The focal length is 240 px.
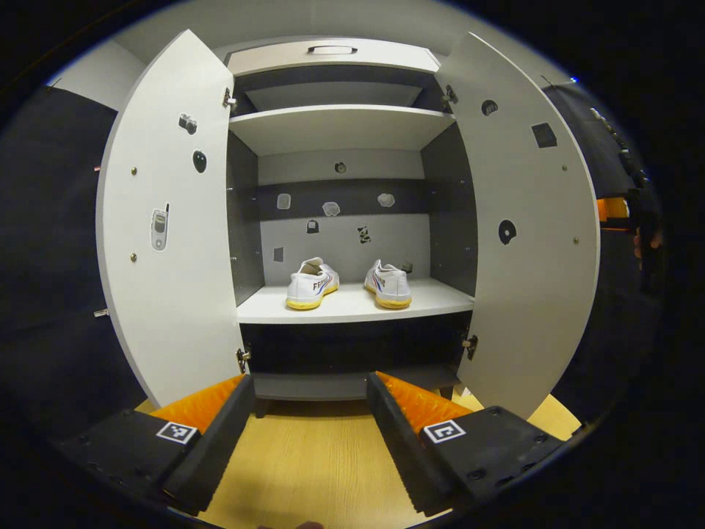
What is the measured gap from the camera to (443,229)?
570 mm

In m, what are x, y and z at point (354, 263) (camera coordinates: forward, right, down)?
(0.672, 0.006, -0.003)

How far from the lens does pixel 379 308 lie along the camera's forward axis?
43.1 centimetres

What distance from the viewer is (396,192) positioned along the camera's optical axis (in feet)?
2.135

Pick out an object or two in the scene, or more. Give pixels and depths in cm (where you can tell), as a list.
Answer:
- wooden floor (311, 470)
- shoe cabinet (348, 117): 41.8 cm
- shelf (355, 304): 45.9 cm

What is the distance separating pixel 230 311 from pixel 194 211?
0.662ft

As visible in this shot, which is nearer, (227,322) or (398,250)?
(227,322)

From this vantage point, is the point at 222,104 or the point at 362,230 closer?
the point at 222,104

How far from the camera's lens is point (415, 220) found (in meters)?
0.663

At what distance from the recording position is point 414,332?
666 millimetres

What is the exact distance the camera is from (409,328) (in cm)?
66.6

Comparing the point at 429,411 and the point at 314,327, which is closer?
the point at 429,411

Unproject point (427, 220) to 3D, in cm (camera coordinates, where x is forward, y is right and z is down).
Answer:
(66.4, 22.7, -14.5)

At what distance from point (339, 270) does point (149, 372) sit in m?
0.564

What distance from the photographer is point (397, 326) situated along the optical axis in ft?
2.184

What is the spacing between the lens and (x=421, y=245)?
67.4 cm

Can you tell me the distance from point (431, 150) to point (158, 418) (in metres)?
0.726

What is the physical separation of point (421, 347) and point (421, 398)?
52.2 centimetres
